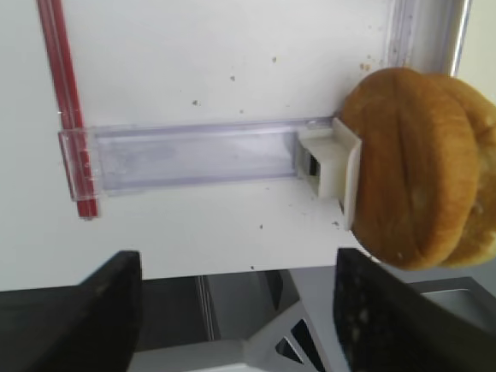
Which ways, and how much each, should the gripper shift so its fingertips land on the red plastic strip? (in centimeters) Tell me briefly. That's 8.2 cm left, 3.0 cm up and 10.8 cm forward.
